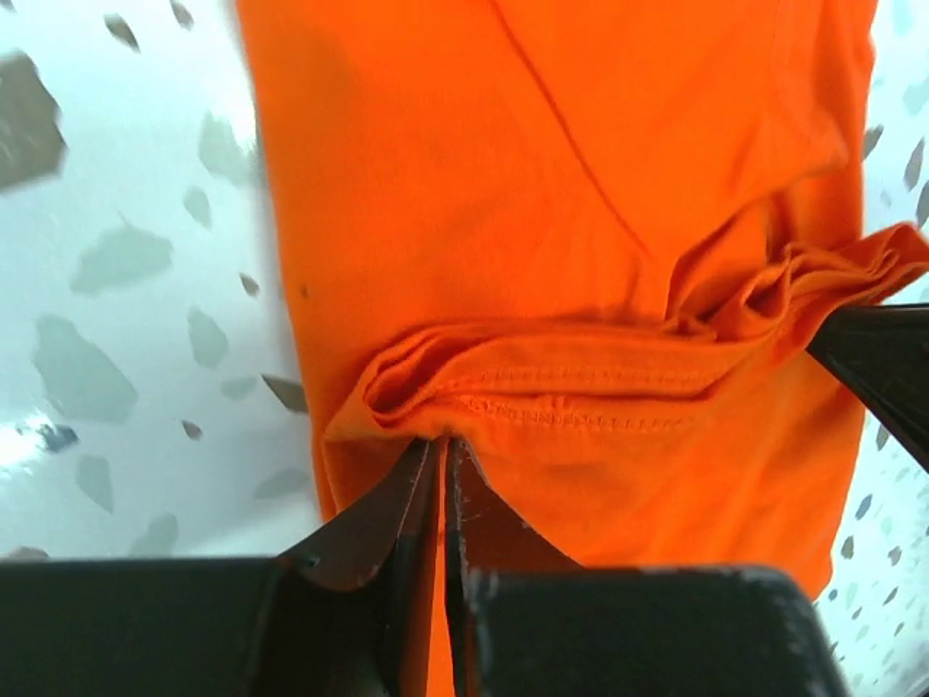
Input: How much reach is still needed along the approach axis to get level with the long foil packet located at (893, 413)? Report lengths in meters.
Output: No long foil packet in view
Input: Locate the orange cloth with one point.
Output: (581, 189)
